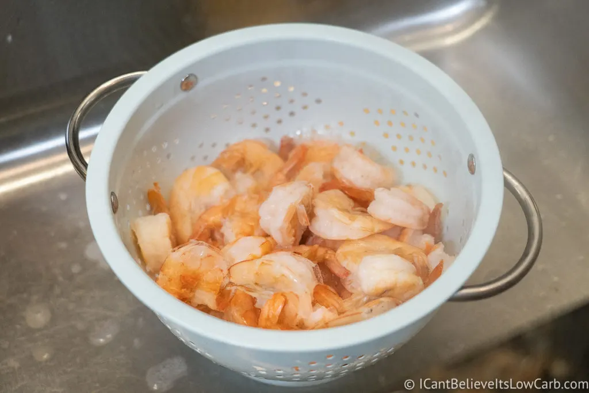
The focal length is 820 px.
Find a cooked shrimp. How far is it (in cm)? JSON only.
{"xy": [383, 267], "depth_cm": 45.5}
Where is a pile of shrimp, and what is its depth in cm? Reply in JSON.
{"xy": [291, 236], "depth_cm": 49.6}
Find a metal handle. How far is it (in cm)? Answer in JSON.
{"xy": [526, 254], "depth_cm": 45.4}
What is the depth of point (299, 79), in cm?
53.7
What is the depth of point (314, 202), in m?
0.51
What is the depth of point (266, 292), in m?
0.46
